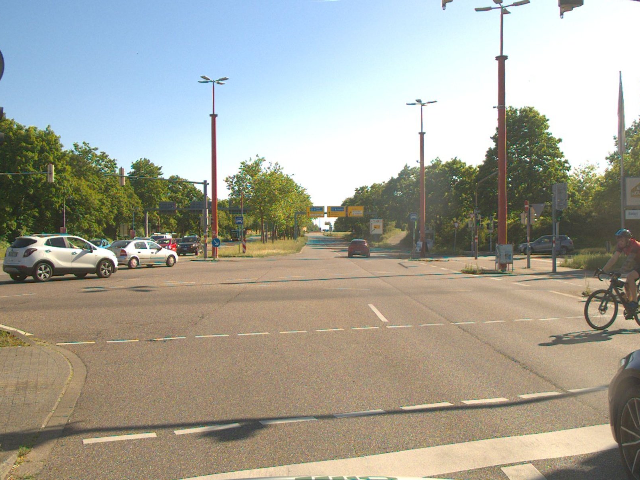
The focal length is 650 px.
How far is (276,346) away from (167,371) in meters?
2.27

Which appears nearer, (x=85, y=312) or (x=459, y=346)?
(x=459, y=346)

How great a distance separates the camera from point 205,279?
24.2 metres

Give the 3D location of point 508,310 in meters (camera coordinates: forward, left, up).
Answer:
(14.31, -4.16, -1.48)

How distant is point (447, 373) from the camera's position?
24.7 feet

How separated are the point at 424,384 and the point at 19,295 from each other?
44.9 ft

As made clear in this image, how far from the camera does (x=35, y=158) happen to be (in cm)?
6165

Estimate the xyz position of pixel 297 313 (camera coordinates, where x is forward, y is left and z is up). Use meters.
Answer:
(13.49, 0.46, -1.47)

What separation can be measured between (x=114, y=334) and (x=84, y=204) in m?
68.9

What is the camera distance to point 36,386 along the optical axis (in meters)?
6.84

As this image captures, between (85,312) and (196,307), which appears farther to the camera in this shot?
(196,307)

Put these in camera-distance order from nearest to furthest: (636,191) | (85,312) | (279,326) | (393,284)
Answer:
(279,326), (85,312), (393,284), (636,191)

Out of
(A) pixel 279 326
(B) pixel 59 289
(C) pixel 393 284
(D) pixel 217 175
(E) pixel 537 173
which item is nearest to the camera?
(A) pixel 279 326

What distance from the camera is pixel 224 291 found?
61.7ft

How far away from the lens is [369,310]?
1400 cm

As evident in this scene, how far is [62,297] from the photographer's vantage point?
16.6 m

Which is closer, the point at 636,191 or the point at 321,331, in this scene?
the point at 321,331

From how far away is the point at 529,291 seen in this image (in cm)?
1907

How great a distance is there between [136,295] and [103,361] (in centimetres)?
929

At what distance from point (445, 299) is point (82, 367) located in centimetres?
1057

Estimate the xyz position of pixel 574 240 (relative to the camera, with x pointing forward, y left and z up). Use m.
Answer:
(65.92, -25.82, -0.03)

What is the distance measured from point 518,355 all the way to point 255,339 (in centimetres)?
398

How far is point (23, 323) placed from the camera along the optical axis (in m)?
11.8
